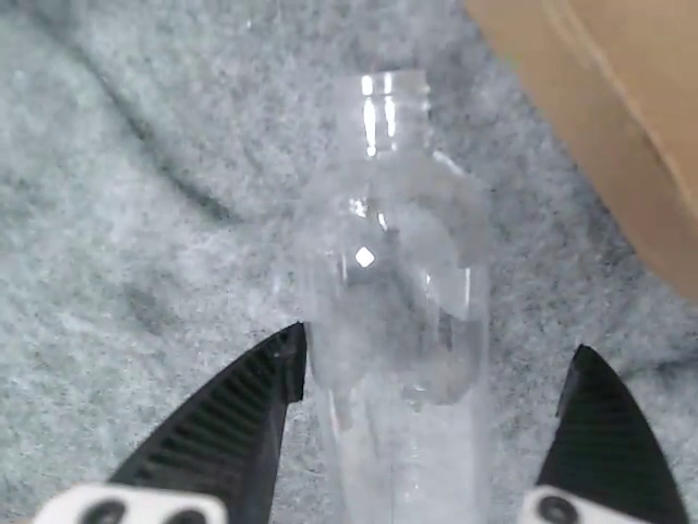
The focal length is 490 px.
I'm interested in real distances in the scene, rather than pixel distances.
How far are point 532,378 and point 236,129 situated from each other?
0.369 ft

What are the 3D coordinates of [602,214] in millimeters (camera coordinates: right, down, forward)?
(68, -11, 131)

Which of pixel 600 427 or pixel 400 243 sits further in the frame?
pixel 400 243

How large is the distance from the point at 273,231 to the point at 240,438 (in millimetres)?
57

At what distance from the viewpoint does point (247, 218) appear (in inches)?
5.19

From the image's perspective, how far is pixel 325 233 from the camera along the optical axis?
0.134 metres

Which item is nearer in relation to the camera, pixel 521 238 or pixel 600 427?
pixel 600 427

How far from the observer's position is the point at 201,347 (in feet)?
0.485

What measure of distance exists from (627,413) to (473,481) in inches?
3.35

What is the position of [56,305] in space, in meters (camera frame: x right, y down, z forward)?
(-0.082, 0.014, 0.142)

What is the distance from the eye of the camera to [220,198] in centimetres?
13.0

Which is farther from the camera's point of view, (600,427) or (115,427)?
(115,427)

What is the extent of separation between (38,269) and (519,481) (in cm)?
16.4

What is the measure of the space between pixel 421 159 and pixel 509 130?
2.3 centimetres

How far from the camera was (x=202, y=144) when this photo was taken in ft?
0.408

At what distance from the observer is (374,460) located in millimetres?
163

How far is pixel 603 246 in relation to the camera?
135 millimetres

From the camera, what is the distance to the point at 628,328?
5.71 inches

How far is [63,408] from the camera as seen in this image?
15.7 cm

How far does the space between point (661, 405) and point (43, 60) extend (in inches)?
7.80

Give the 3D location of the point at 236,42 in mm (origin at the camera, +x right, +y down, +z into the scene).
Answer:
(-25, -50, 115)
